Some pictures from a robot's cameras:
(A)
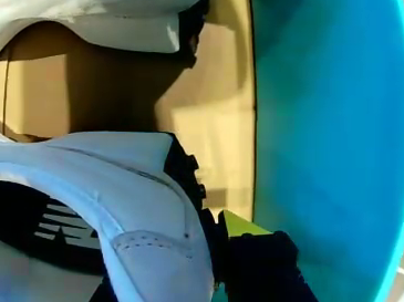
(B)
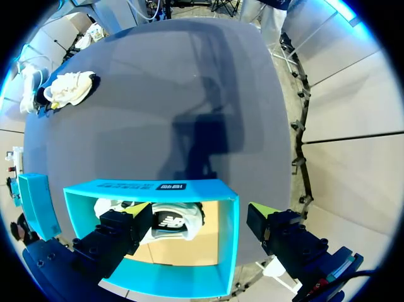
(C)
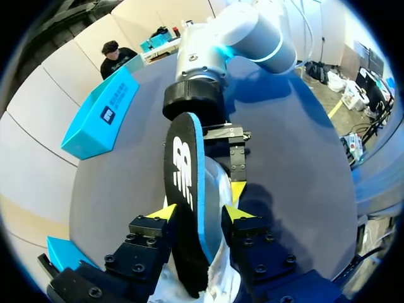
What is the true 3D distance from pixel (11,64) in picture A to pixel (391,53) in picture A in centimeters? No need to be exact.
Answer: 25 cm
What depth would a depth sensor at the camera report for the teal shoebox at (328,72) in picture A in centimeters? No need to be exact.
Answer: 10 cm
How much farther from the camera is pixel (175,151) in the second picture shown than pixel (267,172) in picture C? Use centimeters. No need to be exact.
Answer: 11 cm
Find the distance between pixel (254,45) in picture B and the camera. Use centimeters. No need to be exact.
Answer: 35 cm
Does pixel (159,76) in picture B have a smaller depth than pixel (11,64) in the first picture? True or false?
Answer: false
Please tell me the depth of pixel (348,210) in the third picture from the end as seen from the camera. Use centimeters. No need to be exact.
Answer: 9 cm
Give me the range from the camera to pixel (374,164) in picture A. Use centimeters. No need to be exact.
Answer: 8 cm
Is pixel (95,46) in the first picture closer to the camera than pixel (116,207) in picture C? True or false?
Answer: true
